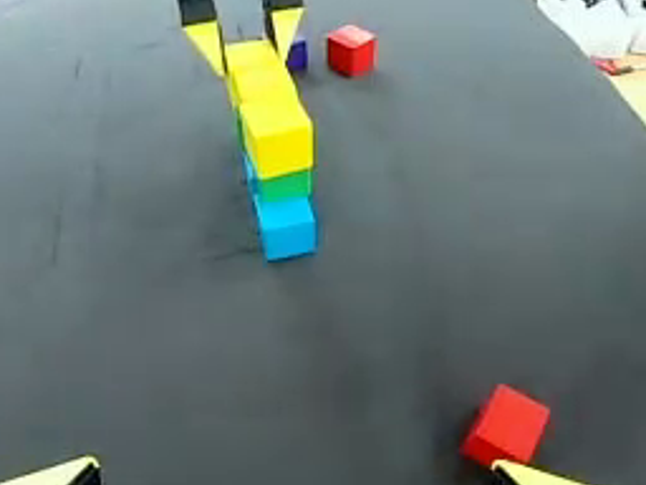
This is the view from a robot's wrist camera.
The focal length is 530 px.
If the red cube at (505, 433) tows the blue cube at (286, 223) behind it, which way is the pair heading in the image, right or left? Return JSON.
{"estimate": "right"}
To tow the yellow cube at (276, 125) over to the red cube at (505, 433), which way should the robot drag it, right or left? Return JSON.
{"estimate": "right"}
